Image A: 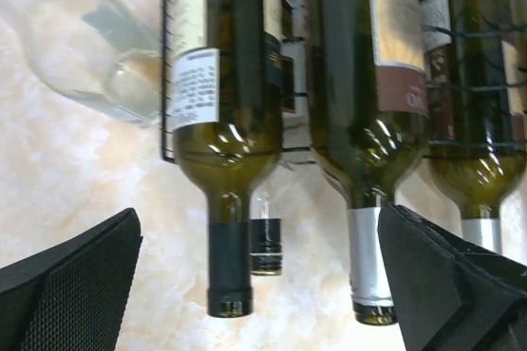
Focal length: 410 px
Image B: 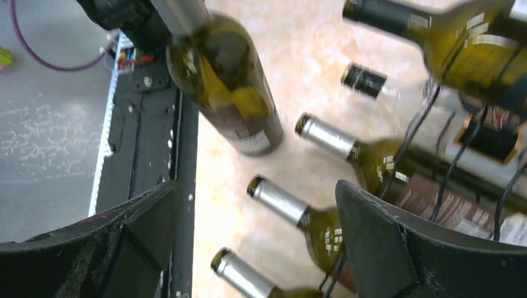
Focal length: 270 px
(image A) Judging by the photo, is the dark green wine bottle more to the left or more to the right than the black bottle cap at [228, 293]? right
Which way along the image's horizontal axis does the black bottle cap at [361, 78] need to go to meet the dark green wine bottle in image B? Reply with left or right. left
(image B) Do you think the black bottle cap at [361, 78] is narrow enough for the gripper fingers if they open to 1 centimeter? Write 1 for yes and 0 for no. 0
